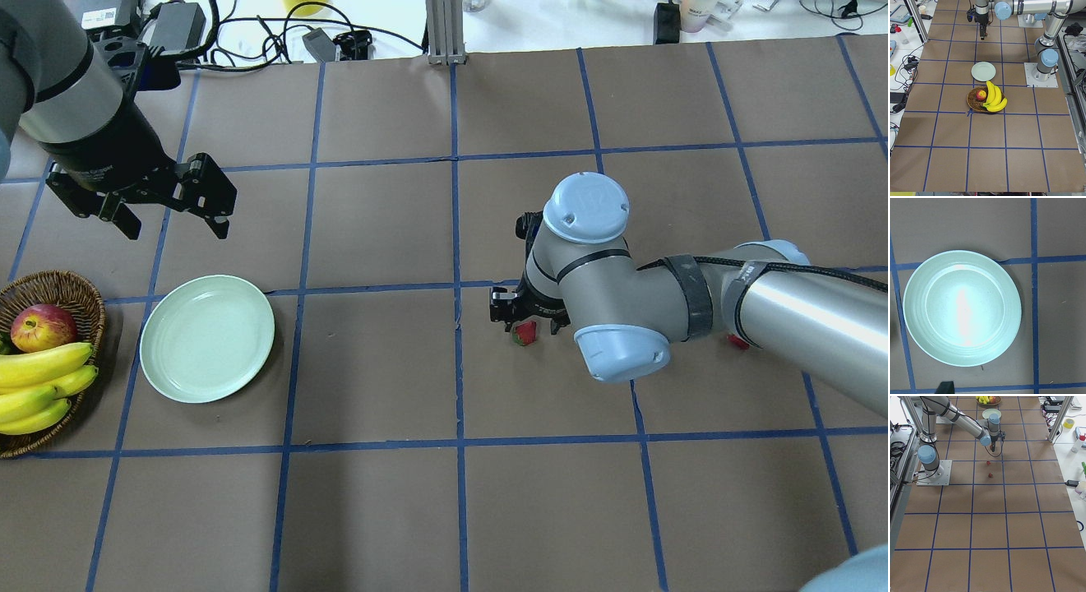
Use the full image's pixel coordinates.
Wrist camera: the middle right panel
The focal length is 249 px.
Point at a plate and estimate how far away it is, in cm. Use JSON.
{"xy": [962, 307], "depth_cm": 43.2}
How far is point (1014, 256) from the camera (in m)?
0.413
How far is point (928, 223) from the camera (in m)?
0.400
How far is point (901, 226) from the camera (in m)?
0.401
